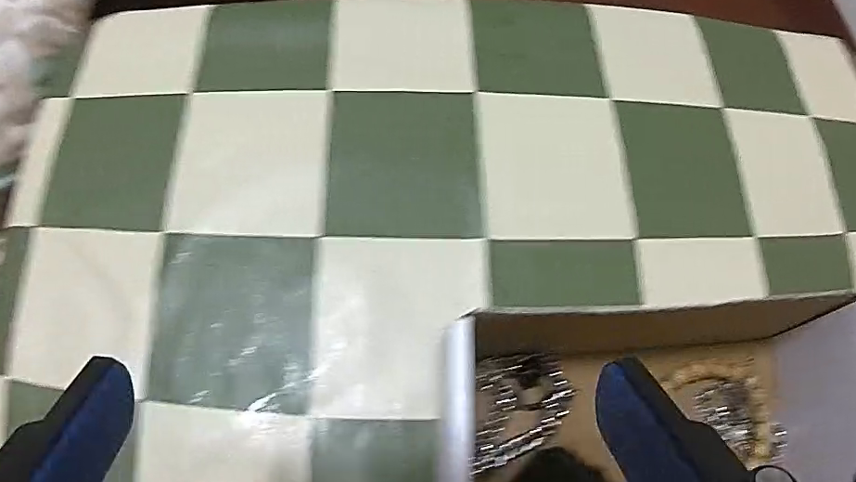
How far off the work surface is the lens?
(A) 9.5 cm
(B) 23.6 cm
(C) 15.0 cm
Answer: (B) 23.6 cm
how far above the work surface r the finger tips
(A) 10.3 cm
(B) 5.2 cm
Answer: (A) 10.3 cm
